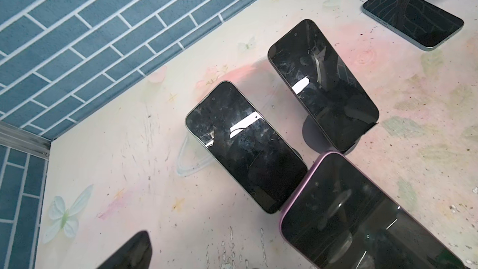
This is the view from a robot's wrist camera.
Operator: Suppose the glossy phone located at column 305, row 59 is slid to the left in the camera's view while the gripper stays still. Relative to the gripper, is the glossy phone located at column 305, row 59 moving toward it or away from it?
Robot: toward it
Operator: If the gripper closed right now aiming at the glossy phone located at column 305, row 59, on which side of the gripper, from the camera's view, would the glossy phone located at column 305, row 59 be left behind, left or right?
Robot: right
